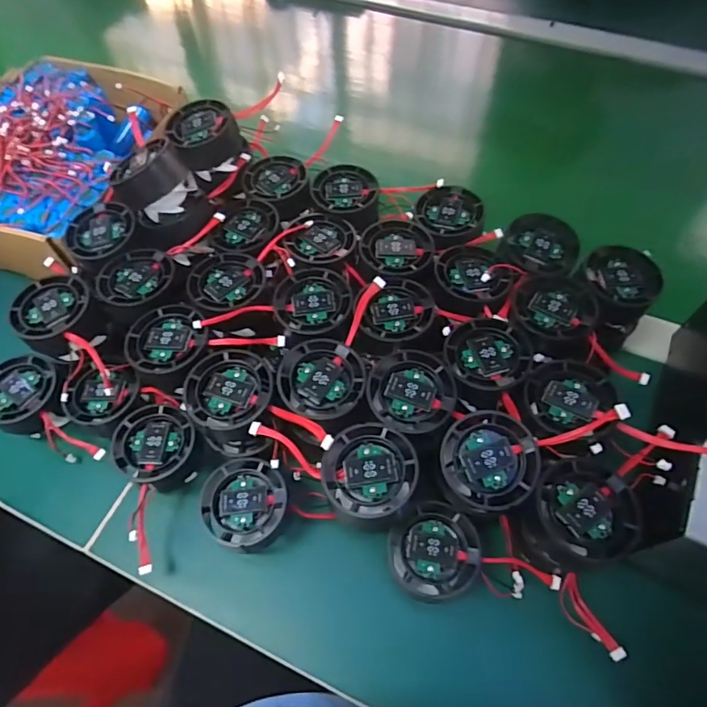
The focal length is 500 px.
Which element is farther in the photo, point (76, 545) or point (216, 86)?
point (216, 86)

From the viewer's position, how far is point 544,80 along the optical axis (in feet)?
3.788

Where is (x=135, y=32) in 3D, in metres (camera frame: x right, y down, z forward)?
(-0.439, -0.648, 1.011)

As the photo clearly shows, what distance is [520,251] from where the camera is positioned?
0.351 metres

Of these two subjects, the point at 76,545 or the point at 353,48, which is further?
the point at 353,48

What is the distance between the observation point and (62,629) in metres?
0.517

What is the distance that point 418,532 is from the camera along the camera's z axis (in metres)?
0.294

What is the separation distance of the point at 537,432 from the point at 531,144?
3.999ft

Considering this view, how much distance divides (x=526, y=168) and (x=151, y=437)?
1.307m

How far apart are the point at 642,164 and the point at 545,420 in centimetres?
86.0

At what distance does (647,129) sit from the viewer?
900mm

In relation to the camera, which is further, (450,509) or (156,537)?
(156,537)

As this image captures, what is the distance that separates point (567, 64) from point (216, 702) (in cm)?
125.5

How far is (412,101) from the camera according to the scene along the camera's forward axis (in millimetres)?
2118

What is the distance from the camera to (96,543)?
13.01 inches

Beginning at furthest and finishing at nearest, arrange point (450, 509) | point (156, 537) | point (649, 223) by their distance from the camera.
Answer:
point (649, 223) → point (156, 537) → point (450, 509)

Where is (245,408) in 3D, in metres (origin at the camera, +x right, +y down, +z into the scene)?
(-0.064, 0.033, 0.298)

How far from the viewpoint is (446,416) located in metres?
0.292

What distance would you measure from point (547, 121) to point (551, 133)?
30 millimetres

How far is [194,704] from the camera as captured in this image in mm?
412

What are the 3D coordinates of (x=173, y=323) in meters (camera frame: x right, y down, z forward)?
(-0.119, -0.020, 0.329)

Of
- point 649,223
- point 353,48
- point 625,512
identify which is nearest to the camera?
point 625,512

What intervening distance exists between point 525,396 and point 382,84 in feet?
7.902
